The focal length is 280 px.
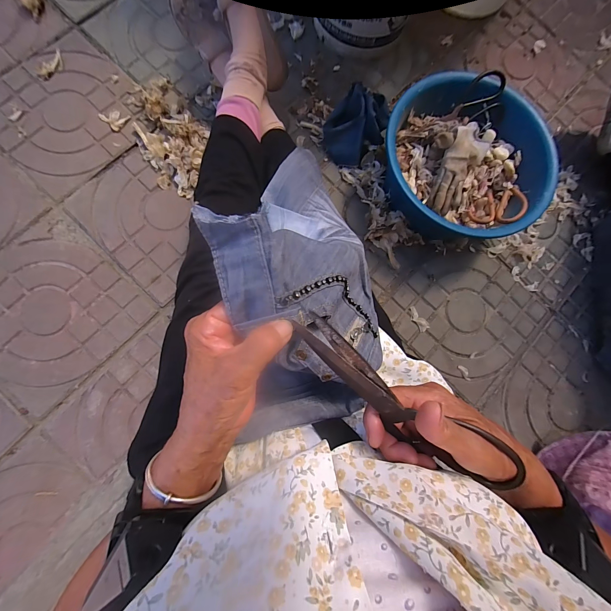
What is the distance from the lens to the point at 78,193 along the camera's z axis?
1.977ft

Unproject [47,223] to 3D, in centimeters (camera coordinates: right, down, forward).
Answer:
(-53.5, -16.9, 58.7)

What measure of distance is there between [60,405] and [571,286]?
1118 mm

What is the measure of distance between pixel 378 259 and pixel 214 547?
570 millimetres

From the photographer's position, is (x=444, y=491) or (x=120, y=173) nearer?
(x=444, y=491)

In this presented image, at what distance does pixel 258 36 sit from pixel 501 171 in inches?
20.96

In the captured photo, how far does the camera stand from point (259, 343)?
0.189 m

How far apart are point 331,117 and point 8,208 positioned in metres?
0.704

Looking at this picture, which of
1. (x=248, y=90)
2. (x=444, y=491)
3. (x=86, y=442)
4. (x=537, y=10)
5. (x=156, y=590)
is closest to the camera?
(x=156, y=590)

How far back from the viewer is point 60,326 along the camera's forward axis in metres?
0.561

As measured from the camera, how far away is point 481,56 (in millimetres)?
715

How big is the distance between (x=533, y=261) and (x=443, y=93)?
1.366 feet

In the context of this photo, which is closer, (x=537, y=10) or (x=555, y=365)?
(x=555, y=365)

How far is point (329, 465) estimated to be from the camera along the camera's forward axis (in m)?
0.197

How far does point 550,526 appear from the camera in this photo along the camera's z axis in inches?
8.36

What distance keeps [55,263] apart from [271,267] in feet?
2.049

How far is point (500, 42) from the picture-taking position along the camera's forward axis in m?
0.723

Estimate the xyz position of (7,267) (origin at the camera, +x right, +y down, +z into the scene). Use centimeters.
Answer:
(-60.3, -7.6, 57.2)

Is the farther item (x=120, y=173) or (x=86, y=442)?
(x=120, y=173)

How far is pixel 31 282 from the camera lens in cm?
56.8

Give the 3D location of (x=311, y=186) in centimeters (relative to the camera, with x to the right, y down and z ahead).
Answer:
(1.1, -20.2, 48.2)

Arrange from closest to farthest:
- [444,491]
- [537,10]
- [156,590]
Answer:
1. [156,590]
2. [444,491]
3. [537,10]

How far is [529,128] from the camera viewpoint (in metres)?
0.567
